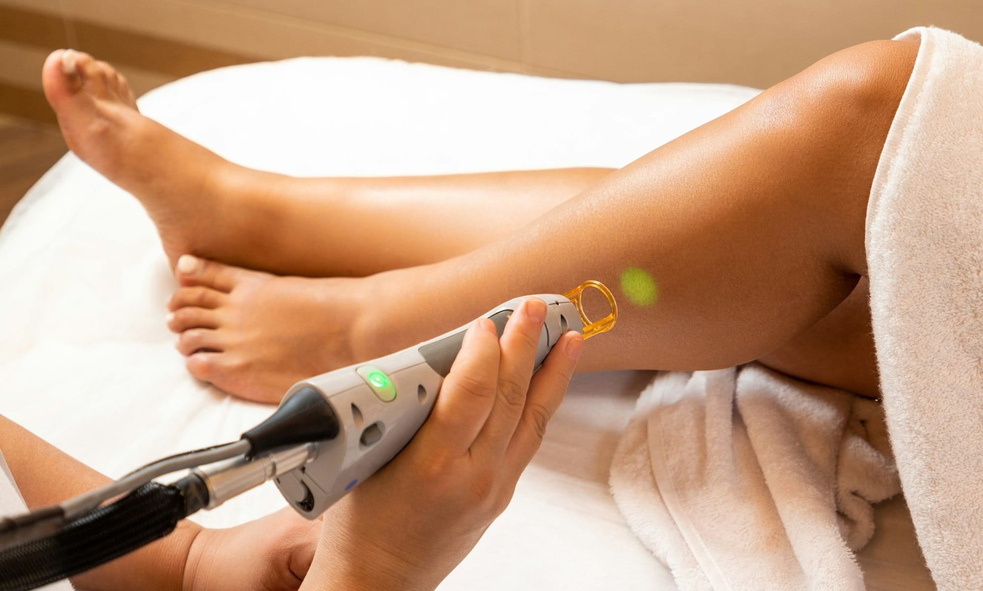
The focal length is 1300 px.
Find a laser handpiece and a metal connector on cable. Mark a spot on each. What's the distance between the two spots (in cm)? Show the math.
Laser handpiece: pixel (383, 408), depth ≈ 69.1 cm
Metal connector on cable: pixel (249, 472), depth ≈ 64.0 cm
Gap across the image ≈ 6.7 cm
Depth gap = 69.1 − 64.0 = 5.1 cm
Total distance = √(gap across the image² + depth gap²) = √(6.7² + 5.1²) = 8.4 cm
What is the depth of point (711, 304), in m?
0.907
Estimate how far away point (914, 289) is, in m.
0.817
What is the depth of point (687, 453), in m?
0.974
